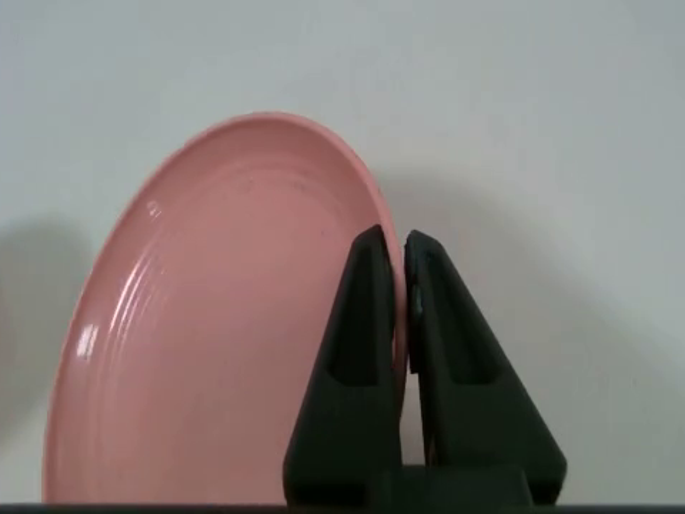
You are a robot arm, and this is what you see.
(1) The pink plate near (226, 314) is how far from the camera (mm)? Digits only.
Solution: 161
(2) How much distance separates the camera from the spot at (247, 303) (mm)? Digits only.
Solution: 157
(3) Which has the lower depth value, the spot at (358, 389) or the spot at (677, 260)?
Solution: spot at (358, 389)
(4) Please tell me the depth of the spot at (507, 164) as seen from the camera. (Unit: mm) Digits only.
Solution: 193
